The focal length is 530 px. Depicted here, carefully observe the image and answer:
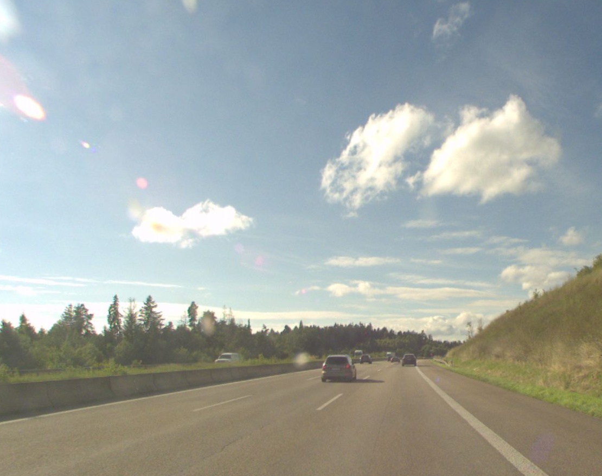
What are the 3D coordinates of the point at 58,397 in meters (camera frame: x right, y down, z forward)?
(-7.49, 5.03, 17.34)

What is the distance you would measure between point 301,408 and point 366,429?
4.99 m

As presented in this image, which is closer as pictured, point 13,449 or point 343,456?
point 343,456

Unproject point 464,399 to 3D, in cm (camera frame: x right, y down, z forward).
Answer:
(538, 516, 1611)

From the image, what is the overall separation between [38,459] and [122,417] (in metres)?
5.79

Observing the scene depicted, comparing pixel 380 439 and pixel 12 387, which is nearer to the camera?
pixel 380 439

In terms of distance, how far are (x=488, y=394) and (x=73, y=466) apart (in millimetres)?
14150

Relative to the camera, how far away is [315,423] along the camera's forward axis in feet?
37.4

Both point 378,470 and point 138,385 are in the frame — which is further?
point 138,385

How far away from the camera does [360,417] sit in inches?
480

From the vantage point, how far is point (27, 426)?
40.7 feet

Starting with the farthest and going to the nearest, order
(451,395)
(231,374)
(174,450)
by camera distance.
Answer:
(231,374), (451,395), (174,450)

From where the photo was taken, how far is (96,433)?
35.5 ft

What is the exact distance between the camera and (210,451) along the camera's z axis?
824 cm

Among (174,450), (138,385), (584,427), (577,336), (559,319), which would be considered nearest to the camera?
(174,450)

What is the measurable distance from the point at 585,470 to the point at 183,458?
18.6 ft

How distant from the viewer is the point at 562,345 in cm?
2476

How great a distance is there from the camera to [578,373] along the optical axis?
21500 mm

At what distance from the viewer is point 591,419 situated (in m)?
10.2

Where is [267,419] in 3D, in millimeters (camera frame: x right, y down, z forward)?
(-804, 4309, 12444)

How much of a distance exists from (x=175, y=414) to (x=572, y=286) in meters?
51.8

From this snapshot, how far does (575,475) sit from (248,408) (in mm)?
11094

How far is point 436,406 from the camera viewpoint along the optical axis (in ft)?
47.0
